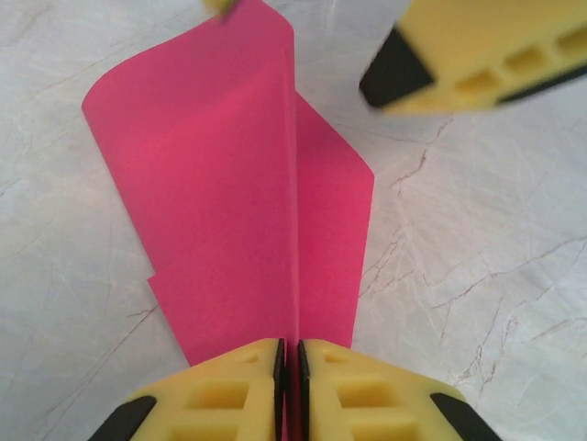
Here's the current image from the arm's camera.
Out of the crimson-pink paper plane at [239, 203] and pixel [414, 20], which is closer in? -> pixel [414, 20]
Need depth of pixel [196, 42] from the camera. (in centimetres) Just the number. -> 18.9
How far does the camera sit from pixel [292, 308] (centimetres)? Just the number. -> 11.9
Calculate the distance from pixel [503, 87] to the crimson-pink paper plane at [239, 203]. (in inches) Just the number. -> 3.7
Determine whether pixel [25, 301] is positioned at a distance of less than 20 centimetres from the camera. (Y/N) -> Y
